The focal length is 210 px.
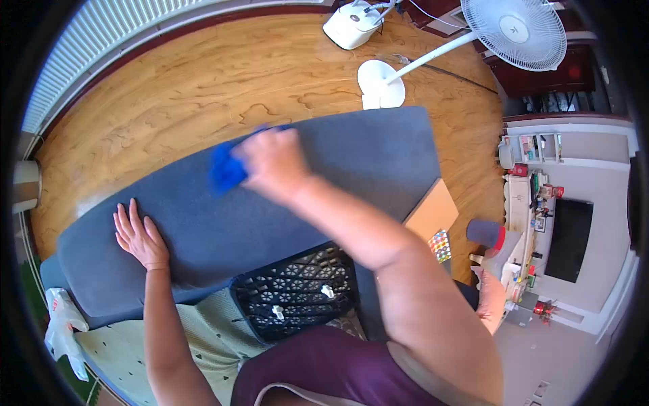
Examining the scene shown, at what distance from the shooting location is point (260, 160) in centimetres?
30.4

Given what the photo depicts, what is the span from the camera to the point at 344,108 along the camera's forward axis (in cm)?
108.0

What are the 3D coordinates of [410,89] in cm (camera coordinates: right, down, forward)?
(62.3, -88.7, 131.7)

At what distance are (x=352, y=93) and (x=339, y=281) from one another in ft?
3.391

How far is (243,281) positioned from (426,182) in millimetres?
555

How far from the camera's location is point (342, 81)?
1.085 metres

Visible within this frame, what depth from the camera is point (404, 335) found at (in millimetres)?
188

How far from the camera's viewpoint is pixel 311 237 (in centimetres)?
41.6

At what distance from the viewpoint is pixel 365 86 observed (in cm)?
113.0

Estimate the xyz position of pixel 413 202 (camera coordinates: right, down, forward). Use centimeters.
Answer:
(20.6, -0.9, 47.9)

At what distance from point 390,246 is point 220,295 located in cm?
51.1

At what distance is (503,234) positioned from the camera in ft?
5.525

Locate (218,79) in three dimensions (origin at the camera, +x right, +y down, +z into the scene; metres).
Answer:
(-0.577, -0.657, 0.811)

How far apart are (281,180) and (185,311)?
53.0 centimetres

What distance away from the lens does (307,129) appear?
15.04 inches

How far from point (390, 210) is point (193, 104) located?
101.4 cm

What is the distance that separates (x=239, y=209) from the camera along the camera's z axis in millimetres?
338

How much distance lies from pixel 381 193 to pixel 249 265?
32.3 centimetres
